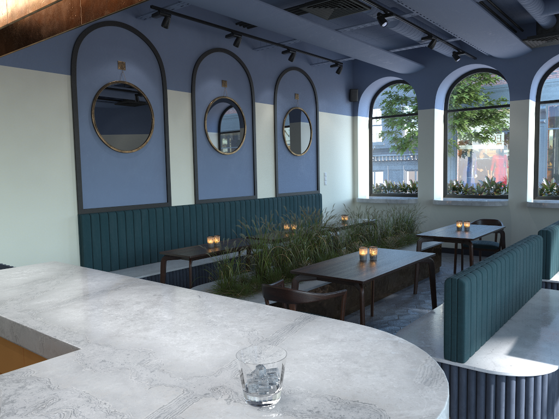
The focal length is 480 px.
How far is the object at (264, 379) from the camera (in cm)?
104.5
